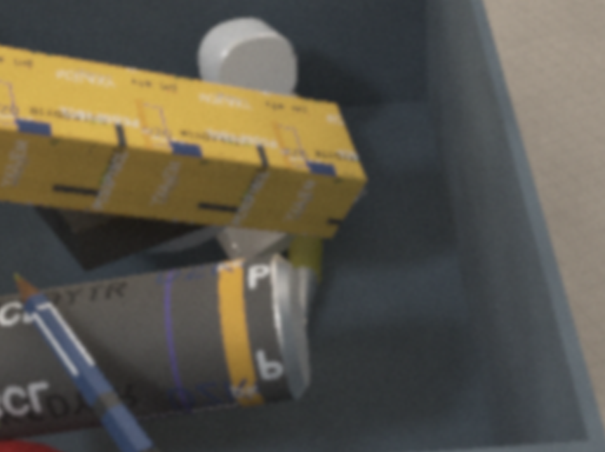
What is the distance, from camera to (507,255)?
426 mm

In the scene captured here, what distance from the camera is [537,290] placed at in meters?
0.366

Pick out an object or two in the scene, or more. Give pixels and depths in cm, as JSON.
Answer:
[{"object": "can", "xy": [133, 340], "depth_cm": 42.4}, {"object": "pencil", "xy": [90, 382], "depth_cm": 39.6}, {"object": "box", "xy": [102, 137], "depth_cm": 45.8}, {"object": "charger", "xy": [248, 57], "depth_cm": 60.6}]

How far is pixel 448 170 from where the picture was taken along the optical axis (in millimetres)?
618

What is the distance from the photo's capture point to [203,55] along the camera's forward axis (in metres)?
0.620

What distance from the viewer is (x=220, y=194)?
0.494m

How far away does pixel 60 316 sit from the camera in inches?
16.67
